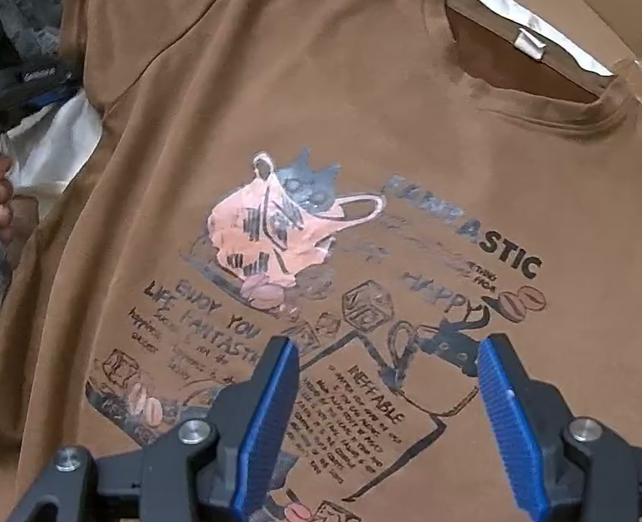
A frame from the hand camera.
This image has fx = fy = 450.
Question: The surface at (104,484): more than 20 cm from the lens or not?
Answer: nope

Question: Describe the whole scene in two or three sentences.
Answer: A brown garment with a worn, cartoon-style print is spread out, its neckline at the upper right. Two dark gripper fingers with blue ridged pads reach in from the bottom of the view. At the left edge, part of a hand, a dark device and some white material can be seen.

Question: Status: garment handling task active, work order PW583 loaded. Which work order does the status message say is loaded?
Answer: Work order PW583

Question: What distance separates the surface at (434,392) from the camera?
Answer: Maybe 25.0 cm.

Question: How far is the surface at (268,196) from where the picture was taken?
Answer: Approximately 29.6 cm.

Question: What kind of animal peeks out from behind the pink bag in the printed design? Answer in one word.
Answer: Cat

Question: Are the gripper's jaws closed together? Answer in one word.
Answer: No

